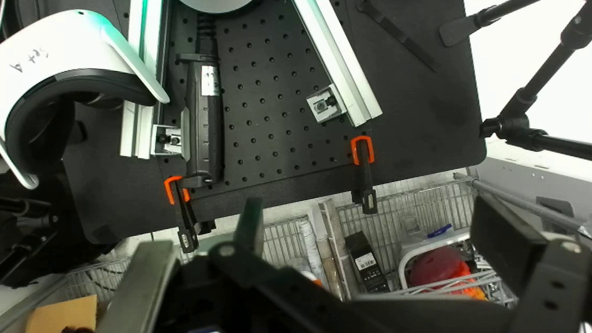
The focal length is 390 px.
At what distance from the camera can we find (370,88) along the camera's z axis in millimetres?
490

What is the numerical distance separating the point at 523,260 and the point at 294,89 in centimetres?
43.5

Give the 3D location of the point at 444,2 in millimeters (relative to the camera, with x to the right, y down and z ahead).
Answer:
(200, -222, 523)

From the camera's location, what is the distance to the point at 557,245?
0.12m

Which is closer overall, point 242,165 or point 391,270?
point 242,165

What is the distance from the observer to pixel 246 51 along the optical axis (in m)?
0.53

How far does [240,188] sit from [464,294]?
2.477 ft

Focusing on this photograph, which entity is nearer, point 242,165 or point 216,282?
point 216,282

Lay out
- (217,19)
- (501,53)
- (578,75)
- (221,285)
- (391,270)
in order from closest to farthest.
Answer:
1. (221,285)
2. (217,19)
3. (578,75)
4. (501,53)
5. (391,270)

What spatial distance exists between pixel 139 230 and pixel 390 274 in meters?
0.84

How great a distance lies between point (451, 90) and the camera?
1.757 feet

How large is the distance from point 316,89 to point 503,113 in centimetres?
23.8

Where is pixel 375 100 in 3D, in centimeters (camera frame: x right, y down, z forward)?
(10.1, -8.4, 49.2)

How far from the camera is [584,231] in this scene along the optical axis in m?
0.65

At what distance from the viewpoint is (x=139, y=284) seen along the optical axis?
3.84 inches

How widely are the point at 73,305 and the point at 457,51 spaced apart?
1174 mm

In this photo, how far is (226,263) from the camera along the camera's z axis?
0.11 meters

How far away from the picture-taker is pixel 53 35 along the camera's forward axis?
393 millimetres

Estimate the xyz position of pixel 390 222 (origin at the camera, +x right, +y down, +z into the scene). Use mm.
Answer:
(304, 180, 1241)

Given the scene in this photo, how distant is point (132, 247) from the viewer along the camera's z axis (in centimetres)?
139.8

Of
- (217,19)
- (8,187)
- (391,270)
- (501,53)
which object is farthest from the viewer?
(391,270)

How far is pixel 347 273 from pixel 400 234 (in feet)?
0.69

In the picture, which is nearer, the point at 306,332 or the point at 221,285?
the point at 306,332
